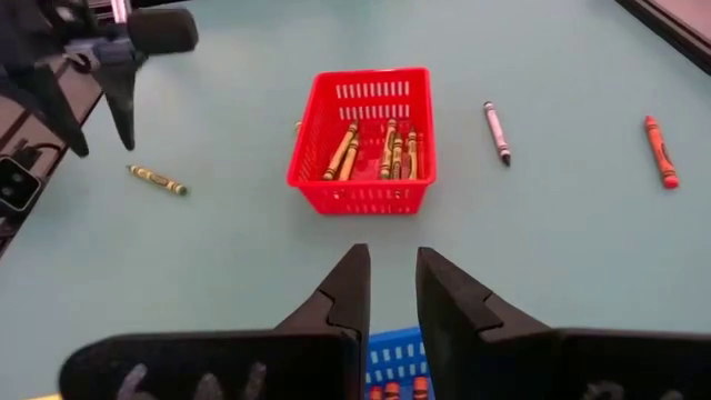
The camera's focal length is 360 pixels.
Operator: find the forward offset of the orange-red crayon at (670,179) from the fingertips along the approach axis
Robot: 191 millimetres.
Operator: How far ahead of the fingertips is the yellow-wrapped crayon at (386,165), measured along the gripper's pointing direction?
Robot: 235 millimetres.
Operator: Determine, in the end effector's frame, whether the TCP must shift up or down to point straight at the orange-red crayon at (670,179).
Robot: Down.
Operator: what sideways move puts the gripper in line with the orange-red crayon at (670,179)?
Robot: Right: 249 millimetres.
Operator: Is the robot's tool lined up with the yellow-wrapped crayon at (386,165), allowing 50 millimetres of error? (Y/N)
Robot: Y.
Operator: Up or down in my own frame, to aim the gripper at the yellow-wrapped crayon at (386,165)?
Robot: Down.
